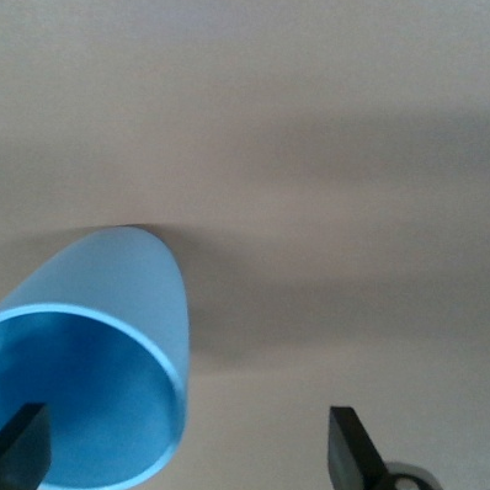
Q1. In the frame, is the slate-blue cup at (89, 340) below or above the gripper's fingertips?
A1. Above.

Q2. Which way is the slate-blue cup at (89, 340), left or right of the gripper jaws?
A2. Left.

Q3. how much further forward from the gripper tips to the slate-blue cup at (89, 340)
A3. 7.3 centimeters.

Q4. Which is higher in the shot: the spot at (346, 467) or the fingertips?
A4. The fingertips.

